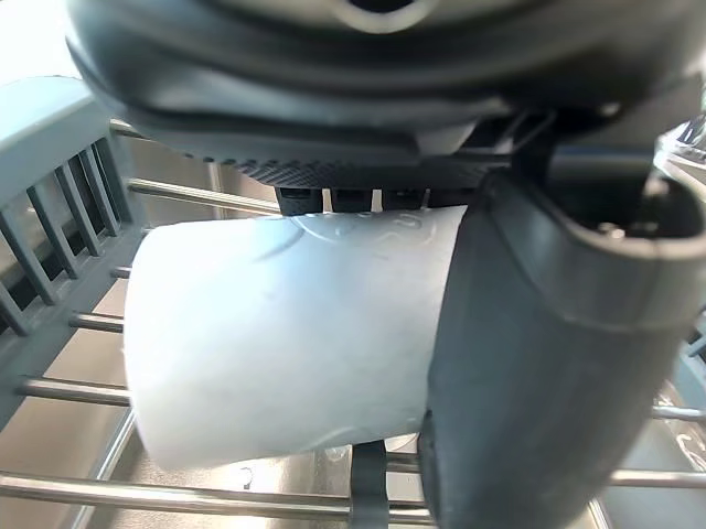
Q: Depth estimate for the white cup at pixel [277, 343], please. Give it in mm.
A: 74 mm
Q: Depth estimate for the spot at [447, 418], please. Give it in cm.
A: 6.6 cm
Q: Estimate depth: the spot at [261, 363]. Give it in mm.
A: 74 mm
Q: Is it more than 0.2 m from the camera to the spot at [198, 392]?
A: no
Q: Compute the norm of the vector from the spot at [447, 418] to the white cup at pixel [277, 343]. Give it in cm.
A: 4.0 cm
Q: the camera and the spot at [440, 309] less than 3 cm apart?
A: no
